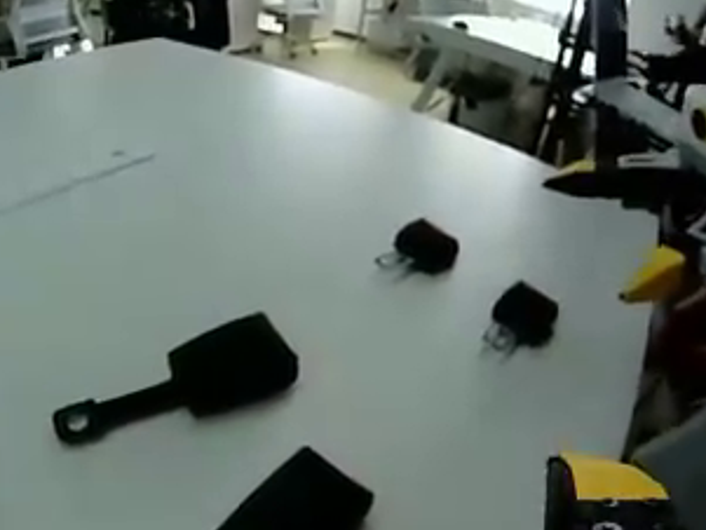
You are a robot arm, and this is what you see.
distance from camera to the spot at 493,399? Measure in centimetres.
33.7 cm
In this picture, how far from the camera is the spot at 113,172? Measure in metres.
0.501 m
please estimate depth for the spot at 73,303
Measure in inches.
13.2 in
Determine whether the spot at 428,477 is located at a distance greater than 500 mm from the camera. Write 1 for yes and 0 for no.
0
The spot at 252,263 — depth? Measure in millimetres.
414 mm
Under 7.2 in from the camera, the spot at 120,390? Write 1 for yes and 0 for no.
0
